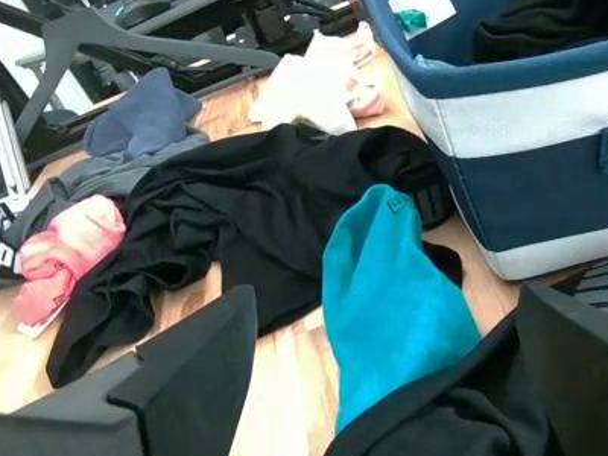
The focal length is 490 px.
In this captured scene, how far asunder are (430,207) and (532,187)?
4.14 inches

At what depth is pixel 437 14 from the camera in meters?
0.388

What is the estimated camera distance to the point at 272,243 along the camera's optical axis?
0.335 meters

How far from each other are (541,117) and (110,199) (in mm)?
389

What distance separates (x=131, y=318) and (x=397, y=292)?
0.666 feet

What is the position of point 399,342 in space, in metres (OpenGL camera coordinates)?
(0.042, -0.050, -0.212)

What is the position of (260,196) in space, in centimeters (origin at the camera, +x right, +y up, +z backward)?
(-3.2, 2.4, -37.9)

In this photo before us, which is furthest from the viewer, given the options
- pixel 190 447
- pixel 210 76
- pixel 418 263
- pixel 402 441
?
pixel 210 76

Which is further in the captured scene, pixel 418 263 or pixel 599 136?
pixel 418 263

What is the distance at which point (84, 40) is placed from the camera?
64.4cm

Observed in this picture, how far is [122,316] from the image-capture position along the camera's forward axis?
0.349m

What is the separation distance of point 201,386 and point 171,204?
350 millimetres

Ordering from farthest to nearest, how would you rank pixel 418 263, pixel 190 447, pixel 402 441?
pixel 418 263, pixel 402 441, pixel 190 447

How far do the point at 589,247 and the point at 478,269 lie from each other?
0.198 feet

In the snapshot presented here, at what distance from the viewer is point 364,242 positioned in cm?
25.5

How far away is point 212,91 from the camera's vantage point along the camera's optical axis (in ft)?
2.275

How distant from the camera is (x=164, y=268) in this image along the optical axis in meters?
0.361

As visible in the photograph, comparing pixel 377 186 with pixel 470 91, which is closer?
pixel 470 91

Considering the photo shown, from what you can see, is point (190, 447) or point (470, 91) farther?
point (470, 91)

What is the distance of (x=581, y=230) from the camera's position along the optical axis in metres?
0.213

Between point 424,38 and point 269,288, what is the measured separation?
24.3 centimetres

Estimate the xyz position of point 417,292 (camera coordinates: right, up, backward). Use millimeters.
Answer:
(52, -29, -221)

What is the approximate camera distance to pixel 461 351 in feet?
0.689
